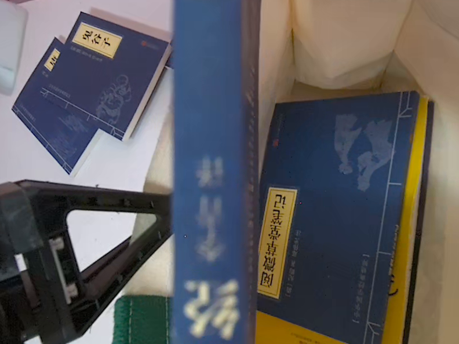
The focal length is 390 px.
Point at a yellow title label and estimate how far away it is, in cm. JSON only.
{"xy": [276, 267], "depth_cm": 33.5}
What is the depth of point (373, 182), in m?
0.308
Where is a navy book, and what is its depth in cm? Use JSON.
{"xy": [341, 142], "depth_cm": 32.6}
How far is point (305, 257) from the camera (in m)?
0.324
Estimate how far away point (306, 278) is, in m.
0.321
